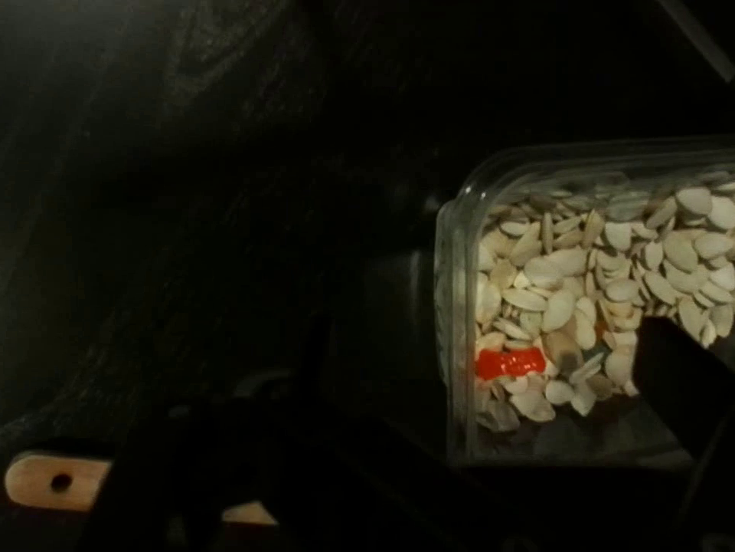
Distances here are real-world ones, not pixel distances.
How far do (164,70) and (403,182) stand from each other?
0.342ft

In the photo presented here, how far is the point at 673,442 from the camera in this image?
0.263 m

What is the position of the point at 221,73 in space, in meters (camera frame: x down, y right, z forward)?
(-0.078, -0.056, 0.217)

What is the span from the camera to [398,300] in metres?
0.259

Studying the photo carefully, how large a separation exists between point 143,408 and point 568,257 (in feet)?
0.637

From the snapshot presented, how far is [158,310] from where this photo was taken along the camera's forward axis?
23.0cm

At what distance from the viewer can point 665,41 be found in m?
0.260

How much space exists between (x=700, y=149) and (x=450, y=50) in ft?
0.355

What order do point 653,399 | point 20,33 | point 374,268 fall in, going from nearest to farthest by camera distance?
point 653,399
point 20,33
point 374,268

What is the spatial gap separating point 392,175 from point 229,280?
0.083 meters

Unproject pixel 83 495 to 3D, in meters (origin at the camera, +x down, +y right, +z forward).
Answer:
(0.089, -0.115, 0.230)

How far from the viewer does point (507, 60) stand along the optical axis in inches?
9.74

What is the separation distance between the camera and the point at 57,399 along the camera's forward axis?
0.226m

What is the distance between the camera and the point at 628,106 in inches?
10.55

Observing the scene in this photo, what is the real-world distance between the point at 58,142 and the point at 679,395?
21.7 cm

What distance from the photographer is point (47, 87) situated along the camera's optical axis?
0.664ft

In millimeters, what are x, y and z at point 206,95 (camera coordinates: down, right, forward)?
(-69, -62, 218)

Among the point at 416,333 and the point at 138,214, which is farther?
the point at 416,333

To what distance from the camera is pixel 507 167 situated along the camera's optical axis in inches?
8.10

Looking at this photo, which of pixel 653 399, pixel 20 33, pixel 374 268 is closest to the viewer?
pixel 653 399

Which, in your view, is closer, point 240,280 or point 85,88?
point 85,88

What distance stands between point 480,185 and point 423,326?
8.2 centimetres
